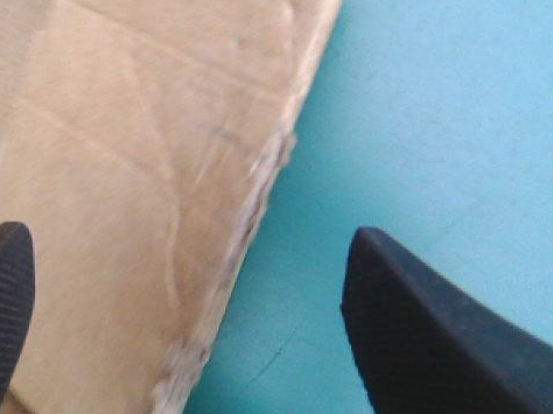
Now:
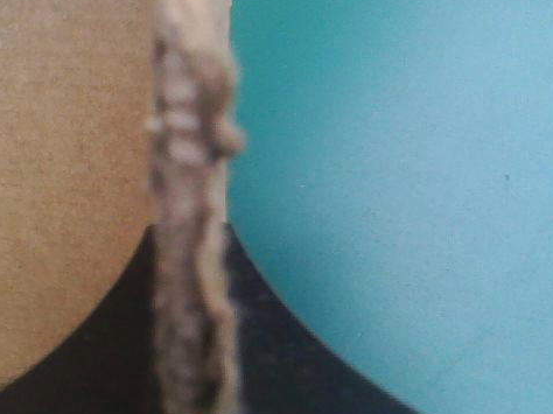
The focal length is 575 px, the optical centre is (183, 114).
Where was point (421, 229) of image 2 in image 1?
[402, 65]
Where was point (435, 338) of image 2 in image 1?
[413, 209]
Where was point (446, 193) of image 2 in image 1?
[440, 11]
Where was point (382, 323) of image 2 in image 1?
[343, 193]
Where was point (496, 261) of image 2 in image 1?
[503, 103]
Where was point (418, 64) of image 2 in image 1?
out of view
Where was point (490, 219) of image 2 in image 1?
[499, 45]
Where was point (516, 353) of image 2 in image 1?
[520, 224]
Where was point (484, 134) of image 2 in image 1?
out of view
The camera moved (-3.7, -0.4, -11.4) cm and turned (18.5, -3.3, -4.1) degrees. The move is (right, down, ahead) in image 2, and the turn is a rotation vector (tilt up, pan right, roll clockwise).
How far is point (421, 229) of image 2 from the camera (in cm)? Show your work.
Same point in image 1: (402, 65)
Lens distortion: small
With the camera's turn undone = (402, 65) rotated by (-18.5, 3.3, 4.1) degrees = (445, 273)
Shift in y = 273 - 229 = 44 px
Pixels from centre = 273 - 114 = 159 px
Depth = (focal length * move down - pixels from centre * move ahead) / shift = (575 * (-0.4) - 159 * (-11.4)) / 44 = (-230 - (-1812.6)) / 44 = 1582.6 / 44 = 36.0 cm
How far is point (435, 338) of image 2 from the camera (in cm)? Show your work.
Same point in image 1: (413, 209)
Lens distortion: small
With the camera's turn undone = (413, 209) rotated by (-18.5, 3.3, 4.1) degrees = (468, 445)
Shift in y = 445 - 338 = 107 px
Pixels from centre = 445 - 114 = 331 px
Depth = (focal length * move down - pixels from centre * move ahead) / shift = (575 * (-0.4) - 331 * (-11.4)) / 107 = (-230 - (-3773.4)) / 107 = 3543.4 / 107 = 33.1 cm
